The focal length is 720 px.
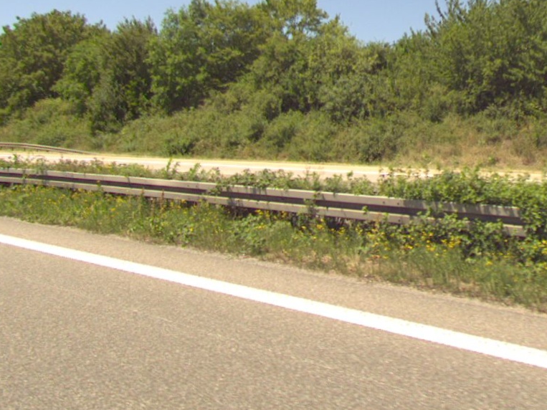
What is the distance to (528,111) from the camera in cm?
3202

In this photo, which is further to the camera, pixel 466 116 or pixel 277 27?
pixel 277 27

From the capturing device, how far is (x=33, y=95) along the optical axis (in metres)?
69.9

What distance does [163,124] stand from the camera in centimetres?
5310

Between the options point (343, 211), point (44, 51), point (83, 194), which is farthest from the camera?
point (44, 51)

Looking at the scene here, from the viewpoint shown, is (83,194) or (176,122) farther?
(176,122)

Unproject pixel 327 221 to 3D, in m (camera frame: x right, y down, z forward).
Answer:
(0.77, 0.22, 10.00)

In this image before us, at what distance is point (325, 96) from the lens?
40.6 metres

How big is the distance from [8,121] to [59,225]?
207 ft

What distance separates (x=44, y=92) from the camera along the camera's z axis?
70.2m

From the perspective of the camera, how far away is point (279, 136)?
41145mm

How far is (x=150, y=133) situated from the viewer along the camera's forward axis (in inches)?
2068

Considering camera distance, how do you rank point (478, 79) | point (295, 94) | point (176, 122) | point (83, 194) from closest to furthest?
point (83, 194), point (478, 79), point (295, 94), point (176, 122)

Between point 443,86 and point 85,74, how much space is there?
3431cm

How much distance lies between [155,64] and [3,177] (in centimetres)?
3813

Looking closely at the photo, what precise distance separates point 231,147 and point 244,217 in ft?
110

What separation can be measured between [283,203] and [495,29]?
2702 centimetres

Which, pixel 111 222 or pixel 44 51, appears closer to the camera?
pixel 111 222

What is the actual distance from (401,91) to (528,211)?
3129 cm

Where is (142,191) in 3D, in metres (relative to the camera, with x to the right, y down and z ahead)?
(-1.97, -0.24, 11.41)

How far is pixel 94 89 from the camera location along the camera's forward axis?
6279cm

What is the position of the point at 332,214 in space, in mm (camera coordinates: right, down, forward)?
(763, 118, 9149)

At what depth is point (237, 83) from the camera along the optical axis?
51.3m
